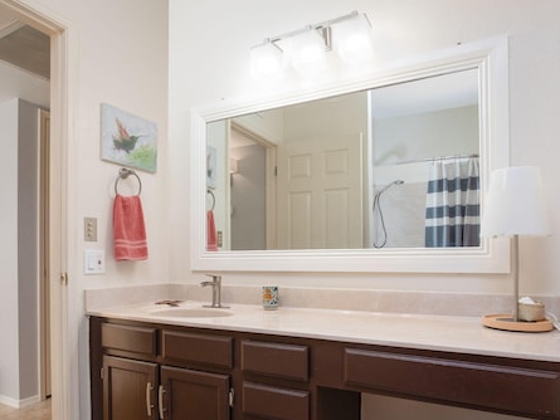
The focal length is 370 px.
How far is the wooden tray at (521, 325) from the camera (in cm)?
127.9
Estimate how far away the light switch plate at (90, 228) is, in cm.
187.8
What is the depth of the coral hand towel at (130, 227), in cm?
200.0
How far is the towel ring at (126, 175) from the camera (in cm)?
202.5
